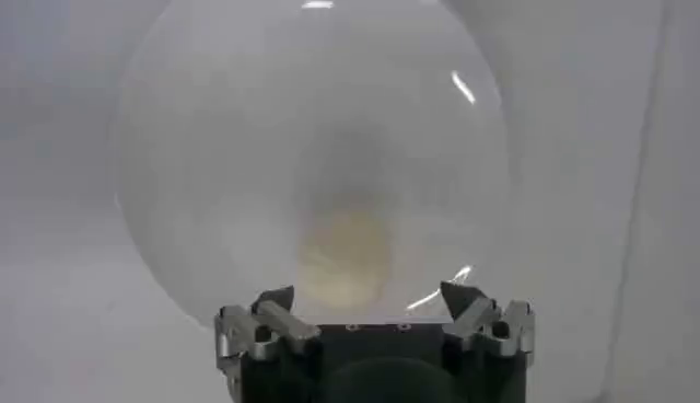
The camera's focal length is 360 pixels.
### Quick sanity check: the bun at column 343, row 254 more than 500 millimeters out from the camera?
no

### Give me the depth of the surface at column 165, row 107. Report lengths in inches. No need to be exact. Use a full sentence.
In camera coordinates, the surface at column 165, row 107 has a depth of 10 inches.

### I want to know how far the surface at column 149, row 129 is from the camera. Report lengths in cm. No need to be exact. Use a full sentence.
In camera coordinates, the surface at column 149, row 129 has a depth of 26 centimeters.

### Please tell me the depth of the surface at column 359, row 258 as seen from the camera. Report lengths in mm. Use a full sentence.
The camera sees the surface at column 359, row 258 at a depth of 313 millimeters.

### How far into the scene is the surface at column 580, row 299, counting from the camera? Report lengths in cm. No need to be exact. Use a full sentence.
The surface at column 580, row 299 has a depth from the camera of 39 centimeters.

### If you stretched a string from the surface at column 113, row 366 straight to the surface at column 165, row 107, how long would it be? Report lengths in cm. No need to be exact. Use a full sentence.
Measured point to point, the surface at column 113, row 366 and the surface at column 165, row 107 are 21 centimeters apart.

